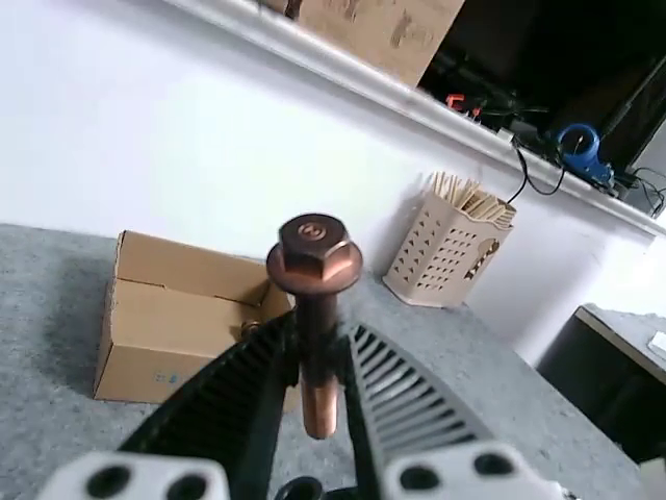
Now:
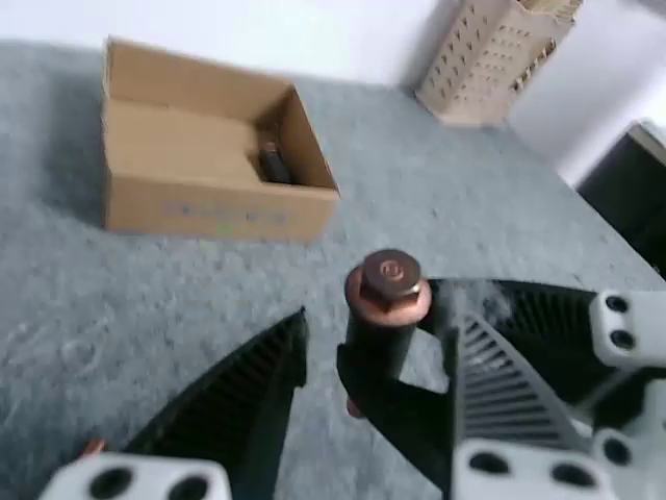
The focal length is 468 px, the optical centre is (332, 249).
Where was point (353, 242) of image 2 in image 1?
hidden
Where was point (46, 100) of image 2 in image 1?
[55, 278]
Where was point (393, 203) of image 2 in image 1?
hidden
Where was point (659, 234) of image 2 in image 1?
[624, 415]
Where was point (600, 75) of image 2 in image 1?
[542, 267]
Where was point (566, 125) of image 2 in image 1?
[519, 309]
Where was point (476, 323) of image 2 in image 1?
on the gripper
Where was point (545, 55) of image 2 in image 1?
[492, 252]
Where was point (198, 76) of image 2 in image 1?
[194, 261]
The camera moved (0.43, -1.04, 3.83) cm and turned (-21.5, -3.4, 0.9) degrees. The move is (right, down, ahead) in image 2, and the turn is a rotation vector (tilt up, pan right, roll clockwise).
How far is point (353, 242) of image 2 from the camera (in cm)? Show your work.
Match in image 1: hidden, so can't triangulate
Depth ≈ 38.0 cm
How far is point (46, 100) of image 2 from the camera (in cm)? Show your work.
Match in image 1: (55, 278)
Lens distortion: small
With the camera's turn undone = (55, 278) rotated by (21.5, 3.4, -0.9) degrees = (79, 104)
Disparity in x = 79 − 46 = 33 px
Pixels from centre = 79 − 332 = -253 px
Depth = (focal length × move right − pixels from centre × move ahead) / disparity = (468 × 0.43 − (-253) × 3.83) / 33 = (201.24 − (-968.99)) / 33 = 1170.23 / 33 = 35.5 cm
